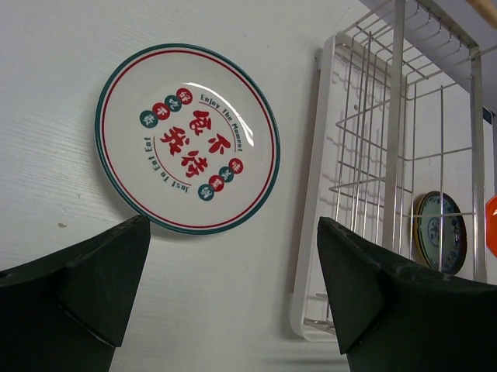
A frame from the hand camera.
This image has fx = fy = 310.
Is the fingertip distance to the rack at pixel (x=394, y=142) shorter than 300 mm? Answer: yes
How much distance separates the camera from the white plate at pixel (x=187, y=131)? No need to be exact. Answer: 326 mm
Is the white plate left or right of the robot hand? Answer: left
